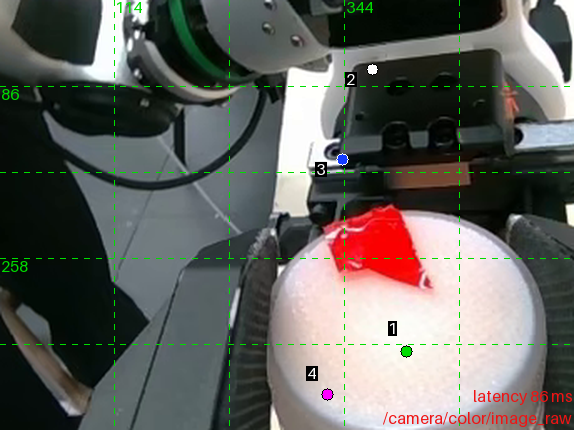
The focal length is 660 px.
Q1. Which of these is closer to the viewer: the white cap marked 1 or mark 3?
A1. The white cap marked 1, it seems.

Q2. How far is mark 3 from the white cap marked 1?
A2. Just about 6.5 cm.

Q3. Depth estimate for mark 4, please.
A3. The depth is 7.9 cm.

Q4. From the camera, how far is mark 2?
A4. Mark 2 sits about 14.7 cm away.

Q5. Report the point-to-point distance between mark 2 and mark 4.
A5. Approximately 8.8 cm.

